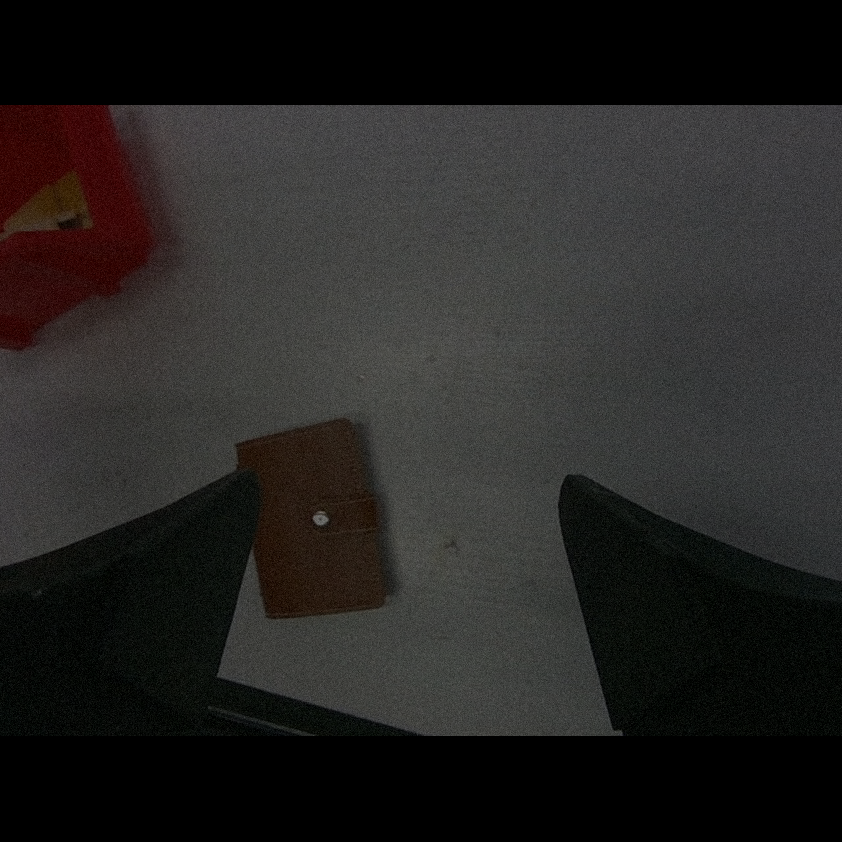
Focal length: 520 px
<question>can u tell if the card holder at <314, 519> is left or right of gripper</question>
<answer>left</answer>
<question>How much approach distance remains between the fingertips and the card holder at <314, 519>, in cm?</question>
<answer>5.7 centimeters</answer>
